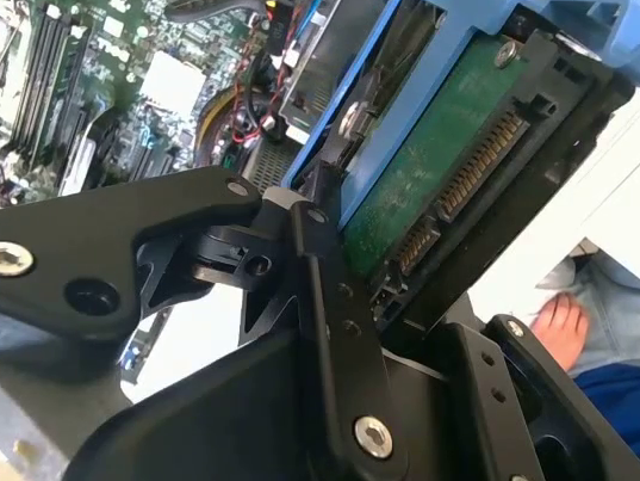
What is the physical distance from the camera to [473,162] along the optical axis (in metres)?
0.096

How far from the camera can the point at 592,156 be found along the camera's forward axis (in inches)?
17.93

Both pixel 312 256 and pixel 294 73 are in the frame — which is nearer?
pixel 312 256

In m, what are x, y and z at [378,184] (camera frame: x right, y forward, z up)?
(0.016, 0.129, 0.015)

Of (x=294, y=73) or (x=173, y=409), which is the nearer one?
(x=173, y=409)

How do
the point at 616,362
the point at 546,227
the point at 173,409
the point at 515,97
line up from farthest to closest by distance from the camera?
1. the point at 616,362
2. the point at 546,227
3. the point at 515,97
4. the point at 173,409

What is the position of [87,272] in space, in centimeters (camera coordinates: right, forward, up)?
(-3.4, 7.1, -0.5)

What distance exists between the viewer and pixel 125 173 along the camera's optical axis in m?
0.462

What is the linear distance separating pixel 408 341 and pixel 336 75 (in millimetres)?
203

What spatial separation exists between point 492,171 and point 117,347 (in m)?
0.075

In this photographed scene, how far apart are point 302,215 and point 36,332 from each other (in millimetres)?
62

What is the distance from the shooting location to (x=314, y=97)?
11.09 inches

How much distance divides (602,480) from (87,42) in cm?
44.9

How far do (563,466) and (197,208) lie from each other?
91 mm

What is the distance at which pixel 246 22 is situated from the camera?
0.381m

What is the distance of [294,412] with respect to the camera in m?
0.072

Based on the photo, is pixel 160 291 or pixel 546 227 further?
pixel 546 227

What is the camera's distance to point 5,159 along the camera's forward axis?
1.481 ft

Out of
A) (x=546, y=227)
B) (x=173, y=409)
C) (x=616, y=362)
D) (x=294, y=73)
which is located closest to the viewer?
(x=173, y=409)

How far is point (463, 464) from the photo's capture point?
7.9 cm

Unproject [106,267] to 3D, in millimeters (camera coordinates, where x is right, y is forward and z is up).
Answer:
(-33, 74, -4)

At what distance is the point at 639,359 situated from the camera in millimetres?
783

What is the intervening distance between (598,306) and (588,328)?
44 millimetres
